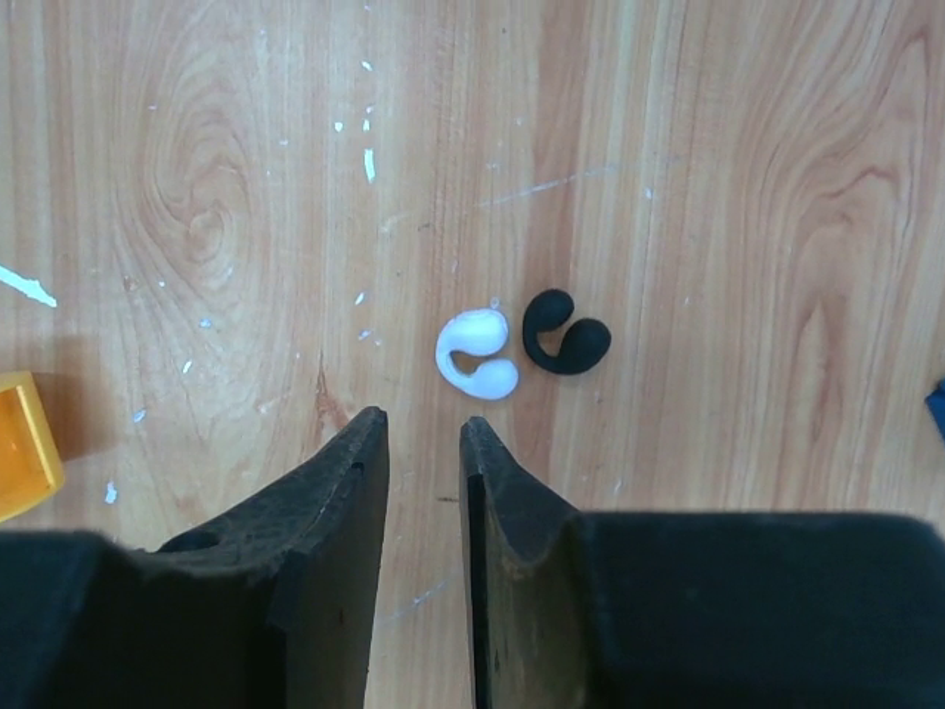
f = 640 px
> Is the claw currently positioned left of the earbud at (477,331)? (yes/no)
yes
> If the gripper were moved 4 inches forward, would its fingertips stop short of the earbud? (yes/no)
no
